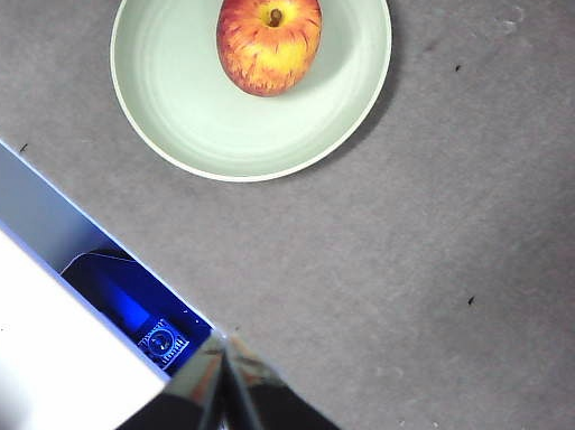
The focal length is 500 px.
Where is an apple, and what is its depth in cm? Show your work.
Pixel: (267, 36)
Endpoints: (216, 39), (320, 39)
Apparent span = 320 - 216 = 104 px
Real span ≈ 6.5 cm
Depth = focal length × real span / apparent span = 500 × 6.5 / 104 = 31.2 cm
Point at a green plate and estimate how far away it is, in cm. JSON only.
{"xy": [184, 95], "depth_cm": 38.9}
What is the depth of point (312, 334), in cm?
35.7
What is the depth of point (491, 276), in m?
0.345
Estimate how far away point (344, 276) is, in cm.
35.9
